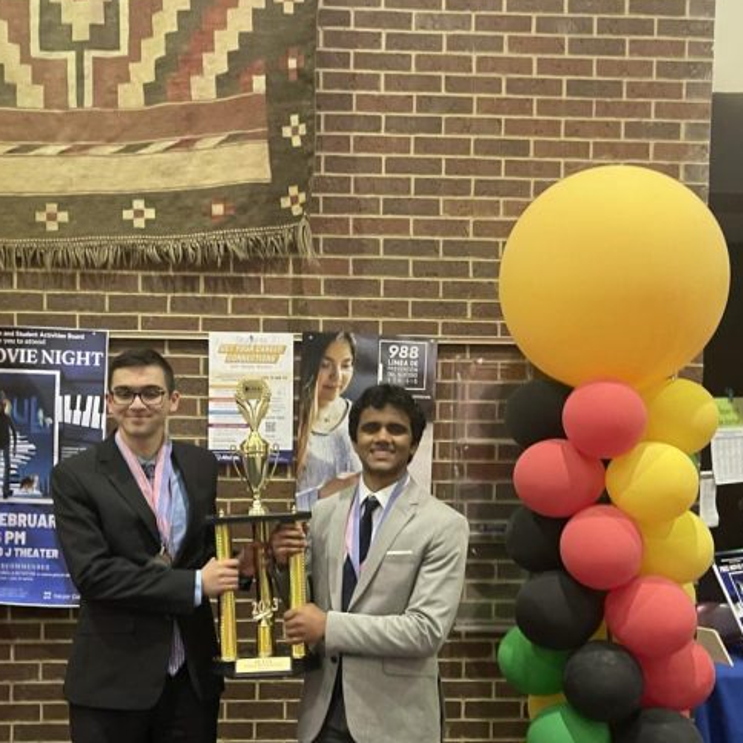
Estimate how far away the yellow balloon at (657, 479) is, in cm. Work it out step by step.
Opposite edges: (605, 484), (698, 484)
Real size ~ 22.8 cm
Size in the image = 698 - 605 = 93 px
Focal length ~ 870 px
Depth = focal length * real size / size in the image = 870 * 22.8 / 93 = 213.3 cm
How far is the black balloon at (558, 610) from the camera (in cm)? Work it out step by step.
Opposite edges: (513, 610), (602, 610)
Real size ~ 22.7 cm
Size in the image = 602 - 513 = 89 px
Depth = focal length * real size / size in the image = 870 * 22.7 / 89 = 221.9 cm
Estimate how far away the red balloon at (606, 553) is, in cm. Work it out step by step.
Opposite edges: (602, 504), (602, 591)
Real size ~ 21.5 cm
Size in the image = 591 - 504 = 87 px
Depth = focal length * real size / size in the image = 870 * 21.5 / 87 = 215.0 cm
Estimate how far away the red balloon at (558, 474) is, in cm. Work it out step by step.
Opposite edges: (512, 477), (605, 477)
Real size ~ 23.4 cm
Size in the image = 605 - 512 = 93 px
Depth = focal length * real size / size in the image = 870 * 23.4 / 93 = 218.9 cm
